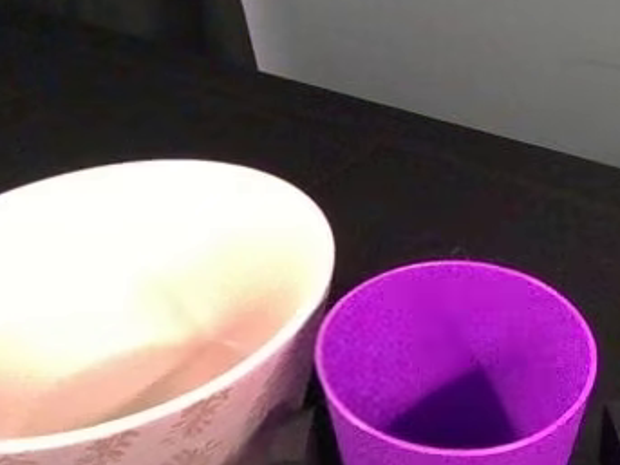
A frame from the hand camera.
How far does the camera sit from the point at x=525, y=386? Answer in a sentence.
The photo places the point at x=525, y=386 at a depth of 16 cm.

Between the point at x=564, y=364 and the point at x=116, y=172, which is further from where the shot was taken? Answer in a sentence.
Comparing how far the point at x=116, y=172 and the point at x=564, y=364 are from the camera, the farther is the point at x=116, y=172.

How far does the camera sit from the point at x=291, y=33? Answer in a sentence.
The camera depth at the point at x=291, y=33 is 93 cm.

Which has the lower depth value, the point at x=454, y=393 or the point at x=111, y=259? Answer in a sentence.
Of the two, the point at x=454, y=393 and the point at x=111, y=259, the one nearest the camera is the point at x=454, y=393.

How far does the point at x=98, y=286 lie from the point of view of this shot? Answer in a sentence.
The point at x=98, y=286 sits 28 cm from the camera.

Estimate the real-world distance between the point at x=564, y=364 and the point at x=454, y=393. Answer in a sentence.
The Euclidean distance from the point at x=564, y=364 to the point at x=454, y=393 measures 3 cm.

